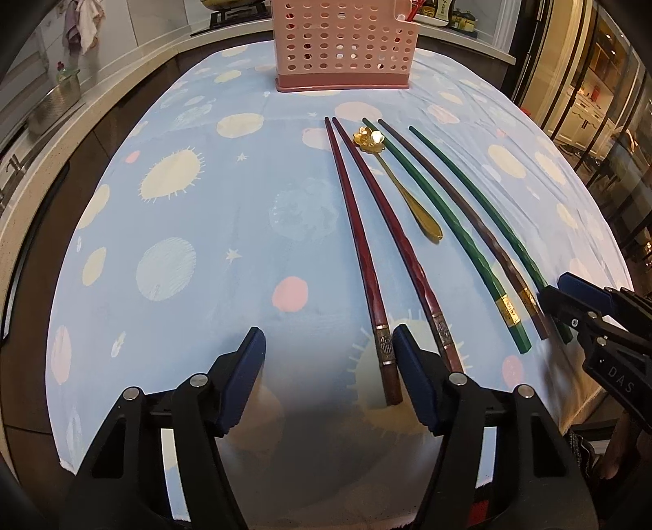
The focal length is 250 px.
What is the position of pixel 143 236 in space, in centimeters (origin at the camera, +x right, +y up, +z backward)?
(-13.6, 2.1, -14.9)

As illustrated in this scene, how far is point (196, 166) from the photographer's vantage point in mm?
183

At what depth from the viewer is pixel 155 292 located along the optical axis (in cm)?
12.9

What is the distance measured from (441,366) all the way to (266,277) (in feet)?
0.323

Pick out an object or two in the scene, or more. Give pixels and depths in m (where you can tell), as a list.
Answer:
- table (171, 228): 0.152 m
- brown chopstick (467, 208): 0.161 m
- pink perforated holder (346, 45)
- gold flower spoon (401, 188): 0.171 m

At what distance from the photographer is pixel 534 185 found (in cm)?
18.9

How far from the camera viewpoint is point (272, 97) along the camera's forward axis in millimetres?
245

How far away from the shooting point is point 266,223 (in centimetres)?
15.3

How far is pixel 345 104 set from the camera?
23.4cm

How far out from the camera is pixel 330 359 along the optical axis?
11.5 centimetres

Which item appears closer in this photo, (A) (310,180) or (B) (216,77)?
(A) (310,180)

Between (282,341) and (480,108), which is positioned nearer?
(282,341)

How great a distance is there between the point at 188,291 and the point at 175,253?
3.1 cm

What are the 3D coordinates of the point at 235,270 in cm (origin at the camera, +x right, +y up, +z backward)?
(-5.2, -0.3, -13.7)

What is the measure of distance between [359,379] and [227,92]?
35.9 cm

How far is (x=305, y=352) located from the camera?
117 millimetres

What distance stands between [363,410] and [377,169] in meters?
0.162

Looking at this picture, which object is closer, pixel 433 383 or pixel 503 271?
pixel 433 383
